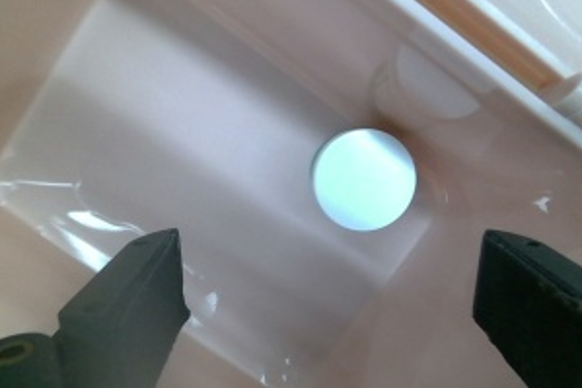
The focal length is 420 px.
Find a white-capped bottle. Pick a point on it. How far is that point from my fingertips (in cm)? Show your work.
Where the fingertips would meet: at (324, 254), depth ≈ 11.2 cm
White-capped bottle: at (363, 178), depth ≈ 16.5 cm
Ahead = object depth − fingertip depth = 16.5 − 11.2 = 5.3 cm
Right of the fingertips ≈ 1.9 cm
Down from the fingertips ≈ -2.6 cm
Straight-line distance = √(ahead² + right² + down²) = √(5.3² + 1.9² + (-2.6)²) = 6.2 cm
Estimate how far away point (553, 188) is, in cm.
11.8
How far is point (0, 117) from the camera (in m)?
0.209
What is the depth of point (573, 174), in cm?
10.5
